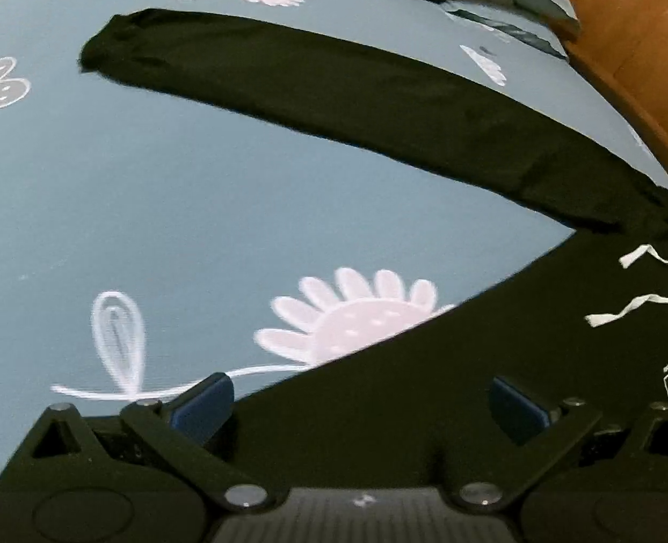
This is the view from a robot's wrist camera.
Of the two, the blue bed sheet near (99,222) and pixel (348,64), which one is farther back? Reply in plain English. Pixel (348,64) is the farther one.
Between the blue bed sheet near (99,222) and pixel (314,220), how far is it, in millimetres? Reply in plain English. ~148 millimetres
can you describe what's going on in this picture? a dark long-sleeved garment is spread out on a blue sheet with pale flower and leaf designs. two gripper fingers reach in from the bottom, and there's a brown wooden surface in the top right corner.
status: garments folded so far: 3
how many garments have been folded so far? 3 garments have been folded so far.
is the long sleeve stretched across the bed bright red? no, the sleeve is black or a very dark color.
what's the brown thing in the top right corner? it's a brown wooden surface, maybe part of a bed frame or headboard.
